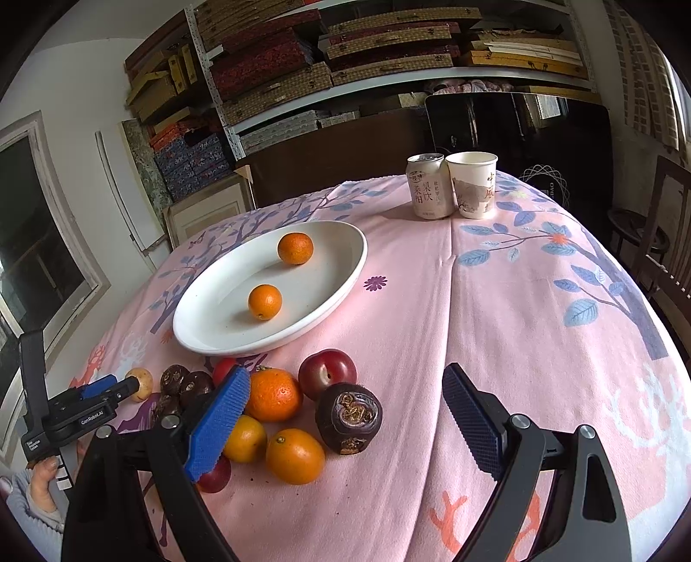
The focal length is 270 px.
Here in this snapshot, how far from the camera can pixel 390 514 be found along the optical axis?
0.363 feet

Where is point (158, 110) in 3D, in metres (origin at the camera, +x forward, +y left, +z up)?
(0.973, 1.105, 1.078)

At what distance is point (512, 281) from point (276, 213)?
1.629 feet

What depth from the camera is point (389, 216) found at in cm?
40.6

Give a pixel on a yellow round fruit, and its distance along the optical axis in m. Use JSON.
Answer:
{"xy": [144, 383], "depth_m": 0.232}

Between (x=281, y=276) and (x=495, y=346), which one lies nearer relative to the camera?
(x=495, y=346)

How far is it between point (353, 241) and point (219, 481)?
0.282 meters

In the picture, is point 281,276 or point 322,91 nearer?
point 281,276

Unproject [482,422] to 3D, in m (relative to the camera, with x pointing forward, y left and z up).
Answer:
(0.072, -0.044, -0.041)

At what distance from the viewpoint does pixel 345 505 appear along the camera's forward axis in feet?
0.400

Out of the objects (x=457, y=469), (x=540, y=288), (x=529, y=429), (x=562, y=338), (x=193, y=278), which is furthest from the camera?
(x=193, y=278)

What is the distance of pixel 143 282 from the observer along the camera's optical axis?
3.901 feet

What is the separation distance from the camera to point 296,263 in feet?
1.120

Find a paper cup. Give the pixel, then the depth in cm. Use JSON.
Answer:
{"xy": [473, 184], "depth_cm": 29.4}

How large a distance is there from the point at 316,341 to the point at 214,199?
4.178 feet

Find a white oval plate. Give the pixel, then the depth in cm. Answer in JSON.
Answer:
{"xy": [216, 329], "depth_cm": 28.5}

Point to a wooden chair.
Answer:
(649, 222)

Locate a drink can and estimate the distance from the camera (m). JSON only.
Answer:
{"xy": [428, 186], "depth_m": 0.330}

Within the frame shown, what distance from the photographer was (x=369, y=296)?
0.269 metres

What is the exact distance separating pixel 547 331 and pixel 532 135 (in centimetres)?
250.8

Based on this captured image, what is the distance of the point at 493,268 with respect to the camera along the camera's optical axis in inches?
9.47

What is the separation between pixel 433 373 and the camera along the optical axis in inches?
7.09
